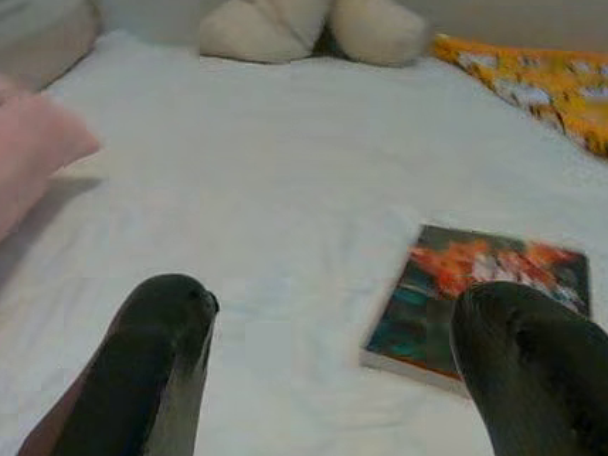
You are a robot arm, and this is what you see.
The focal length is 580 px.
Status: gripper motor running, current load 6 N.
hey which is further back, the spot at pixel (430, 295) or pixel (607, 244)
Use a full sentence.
Of the spot at pixel (430, 295) and pixel (607, 244), the one with the larger depth is pixel (607, 244).
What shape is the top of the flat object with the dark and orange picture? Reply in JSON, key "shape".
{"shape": "square"}
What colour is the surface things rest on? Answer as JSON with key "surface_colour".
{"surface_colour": "white"}
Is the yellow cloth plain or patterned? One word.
Patterned
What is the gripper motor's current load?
The gripper motor's current load is 6 N.
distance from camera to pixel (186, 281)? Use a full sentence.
Looking through the camera, pixel (186, 281) is about 9.8 cm away.
